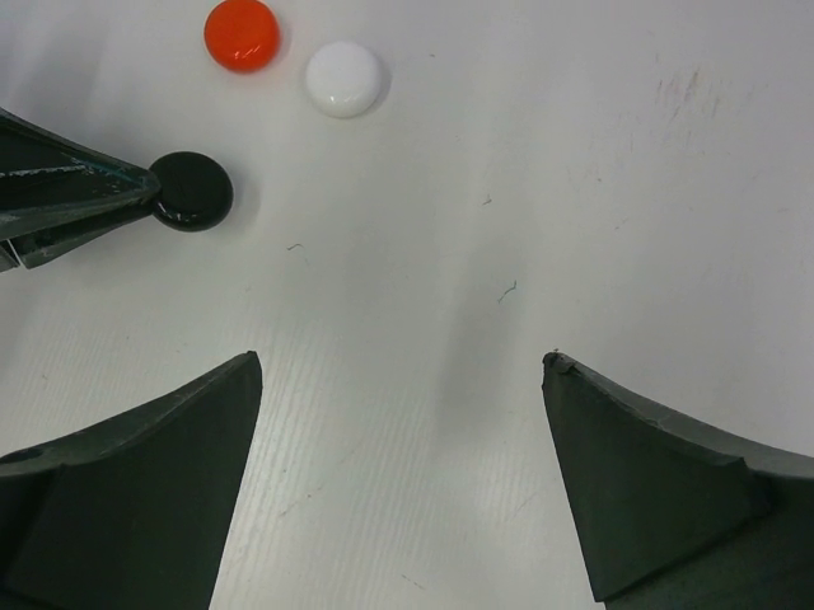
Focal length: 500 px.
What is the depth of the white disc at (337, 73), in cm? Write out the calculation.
Real size ≈ 4.9 cm
Opposite edges: (316, 52), (370, 106)
Size in the image = √((370 - 316)² + (106 - 52)²) = 76 px
Distance = focal length × real size / size in the image = 500 × 4.9 / 76 = 32.2 cm
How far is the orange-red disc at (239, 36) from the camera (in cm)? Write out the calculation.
Real size ≈ 4.8 cm
Opposite edges: (205, 36), (280, 36)
Size in the image = 280 - 205 = 75 px
Distance = focal length × real size / size in the image = 500 × 4.8 / 75 = 32.0 cm
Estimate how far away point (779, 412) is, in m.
0.28
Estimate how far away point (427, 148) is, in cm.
31.8
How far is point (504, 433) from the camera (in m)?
0.29
